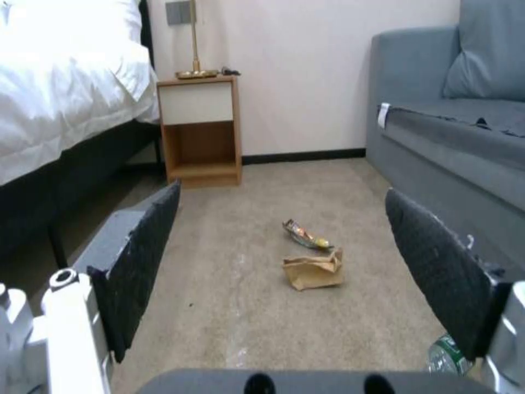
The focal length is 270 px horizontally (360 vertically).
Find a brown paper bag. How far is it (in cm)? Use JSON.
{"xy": [307, 272], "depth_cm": 79.4}
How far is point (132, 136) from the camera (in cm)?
123.9
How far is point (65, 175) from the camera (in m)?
0.781
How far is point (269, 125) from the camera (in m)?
1.740
